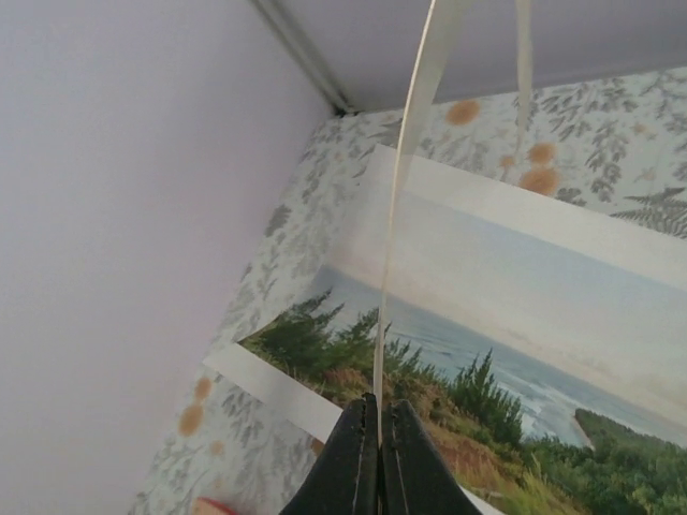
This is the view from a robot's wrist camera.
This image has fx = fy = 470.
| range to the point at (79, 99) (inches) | 19.7 |
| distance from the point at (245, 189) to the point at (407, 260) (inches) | 12.8 |
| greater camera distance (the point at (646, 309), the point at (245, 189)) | point at (245, 189) |
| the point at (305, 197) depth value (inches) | 27.7 |
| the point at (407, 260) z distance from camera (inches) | 17.8 |
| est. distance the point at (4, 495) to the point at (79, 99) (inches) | 16.0 |
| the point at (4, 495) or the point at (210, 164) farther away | point at (210, 164) |
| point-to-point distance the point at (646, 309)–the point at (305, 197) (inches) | 18.8 |
